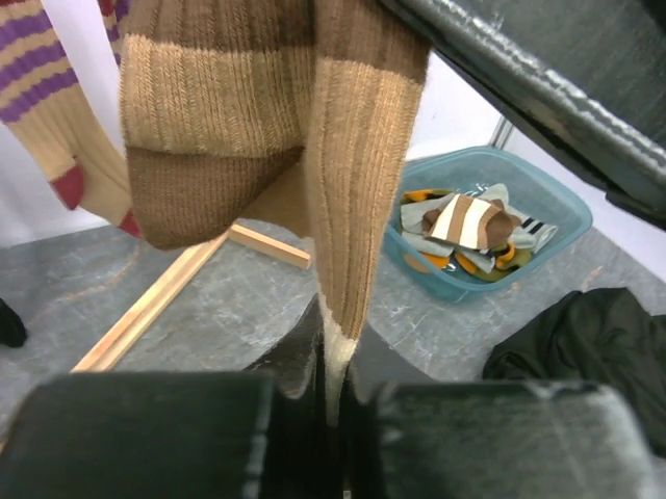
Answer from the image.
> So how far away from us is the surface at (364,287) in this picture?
8cm
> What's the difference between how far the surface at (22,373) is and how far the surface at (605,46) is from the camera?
37cm
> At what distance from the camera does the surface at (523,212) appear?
75cm
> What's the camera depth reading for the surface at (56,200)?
55cm
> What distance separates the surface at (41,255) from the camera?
54cm
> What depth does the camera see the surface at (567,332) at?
53cm
